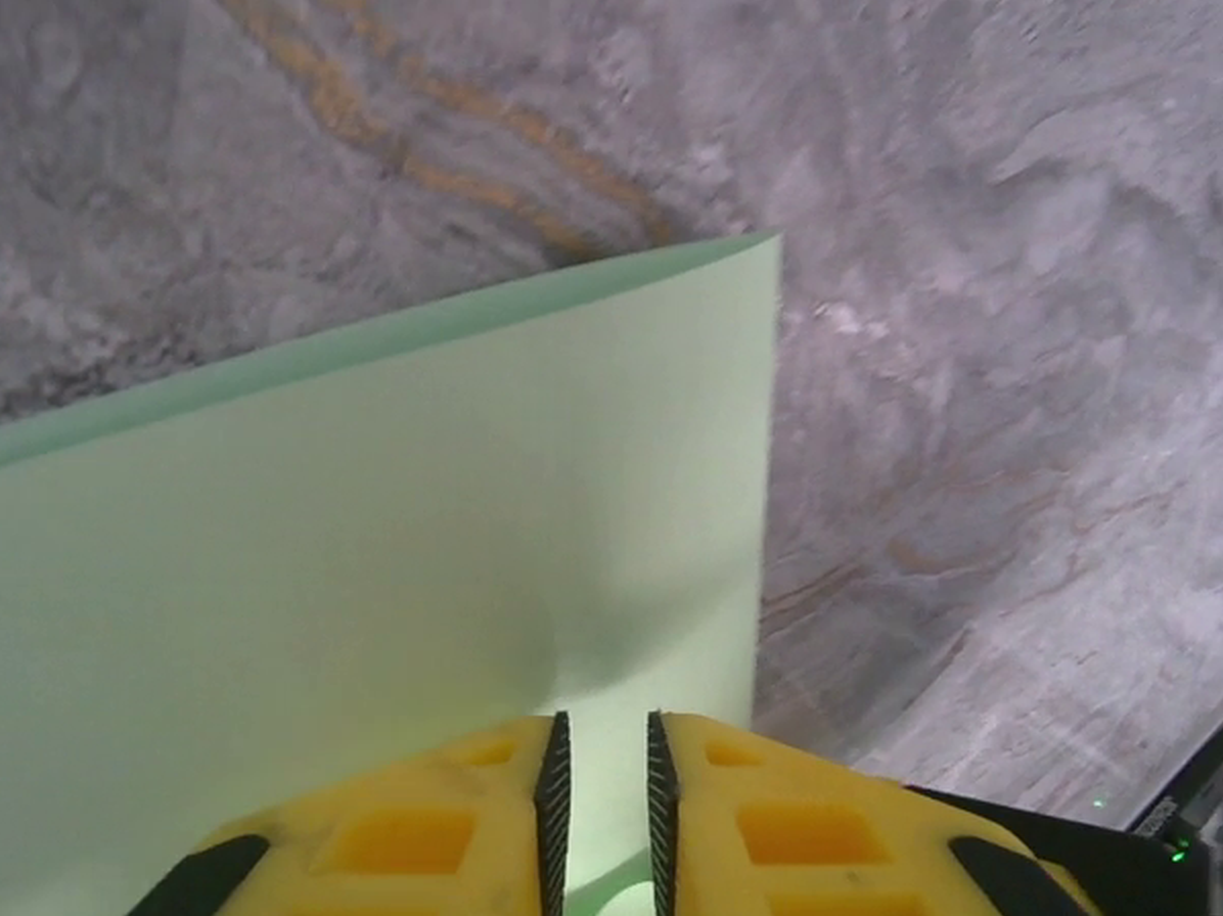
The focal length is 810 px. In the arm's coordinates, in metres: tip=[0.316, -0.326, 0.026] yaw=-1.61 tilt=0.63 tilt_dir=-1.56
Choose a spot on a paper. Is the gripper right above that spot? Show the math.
Paper: pixel (342, 557)
Where the gripper would land: (563, 710)
Error right in the image ≈ -0.024 m
Error up in the image ≈ 0.031 m
Image right, in the arm's axes = (cos(yaw), sin(yaw)) = (cos(-1.61), sin(-1.61)) = (-0.039, -0.999)
Image up, in the arm's axes = (-sin(yaw), cos(yaw)) = (0.999, -0.039)
Move = error right · image right + error up · image up = -0.024 · (-0.039, -0.999) + 0.031 · (0.999, -0.039) = (0.032, 0.023) m
Target = tip + move = (0.316, -0.326) + (0.032, 0.023) = (0.348, -0.303) m
Distance to move = √(0.032² + 0.023²) = 0.039 m
Lined up (within 0.02 m)? 0.039 ≥ 0.02, so no
